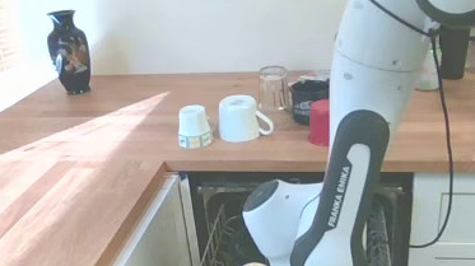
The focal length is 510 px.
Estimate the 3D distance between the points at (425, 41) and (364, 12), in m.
0.08
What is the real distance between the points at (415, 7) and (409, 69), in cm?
7.2
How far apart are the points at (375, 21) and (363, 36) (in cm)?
2.2
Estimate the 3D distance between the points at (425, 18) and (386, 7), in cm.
4.9
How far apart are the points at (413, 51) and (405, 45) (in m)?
0.01
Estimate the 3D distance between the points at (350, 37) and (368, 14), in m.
0.04
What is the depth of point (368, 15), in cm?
57.1
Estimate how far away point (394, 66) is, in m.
0.58
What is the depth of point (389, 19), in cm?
56.2
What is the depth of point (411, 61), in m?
0.58
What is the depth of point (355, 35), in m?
0.59
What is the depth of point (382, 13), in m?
0.56
